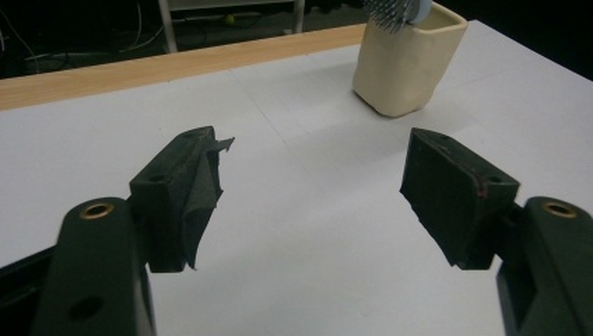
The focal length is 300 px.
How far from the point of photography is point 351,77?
0.420 m

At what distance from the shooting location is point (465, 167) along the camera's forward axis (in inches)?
3.22

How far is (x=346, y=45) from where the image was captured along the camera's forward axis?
1.696 feet

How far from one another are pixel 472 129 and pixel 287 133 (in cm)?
22.8

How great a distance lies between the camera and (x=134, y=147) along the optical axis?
0.294m

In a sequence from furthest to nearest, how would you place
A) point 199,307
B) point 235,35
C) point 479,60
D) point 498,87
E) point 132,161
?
1. point 235,35
2. point 479,60
3. point 498,87
4. point 132,161
5. point 199,307

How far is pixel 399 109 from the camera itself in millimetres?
351

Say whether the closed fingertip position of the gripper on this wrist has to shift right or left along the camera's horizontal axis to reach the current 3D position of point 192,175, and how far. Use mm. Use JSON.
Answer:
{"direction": "left", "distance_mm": 35}

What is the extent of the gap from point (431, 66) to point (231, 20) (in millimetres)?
1952

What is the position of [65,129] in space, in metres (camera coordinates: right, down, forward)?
(-0.230, -0.039, 0.299)

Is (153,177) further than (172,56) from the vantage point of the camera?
No

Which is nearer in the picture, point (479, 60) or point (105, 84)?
point (105, 84)

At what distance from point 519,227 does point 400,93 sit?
28.5 centimetres

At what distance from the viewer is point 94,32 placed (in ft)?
4.732

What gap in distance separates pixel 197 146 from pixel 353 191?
0.211 m

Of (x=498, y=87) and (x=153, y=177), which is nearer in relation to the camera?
(x=153, y=177)

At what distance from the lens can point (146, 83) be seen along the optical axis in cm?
39.5

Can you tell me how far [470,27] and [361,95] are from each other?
375 mm

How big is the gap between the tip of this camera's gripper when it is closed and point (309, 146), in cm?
21.4

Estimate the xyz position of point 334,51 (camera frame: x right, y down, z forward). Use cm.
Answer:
(5.8, -18.0, 46.5)

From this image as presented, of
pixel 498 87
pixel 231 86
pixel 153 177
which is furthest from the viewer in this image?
pixel 498 87

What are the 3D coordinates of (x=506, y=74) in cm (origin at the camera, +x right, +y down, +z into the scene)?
(32.9, -14.6, 47.1)

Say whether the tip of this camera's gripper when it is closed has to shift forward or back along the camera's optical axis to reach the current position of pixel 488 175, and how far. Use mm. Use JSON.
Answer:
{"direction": "back", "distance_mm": 30}

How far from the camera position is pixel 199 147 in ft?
0.313

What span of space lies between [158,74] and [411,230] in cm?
37.0

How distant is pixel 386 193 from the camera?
0.289 metres

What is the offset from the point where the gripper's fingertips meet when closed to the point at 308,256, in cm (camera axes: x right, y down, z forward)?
(0.4, 7.4, 13.0)
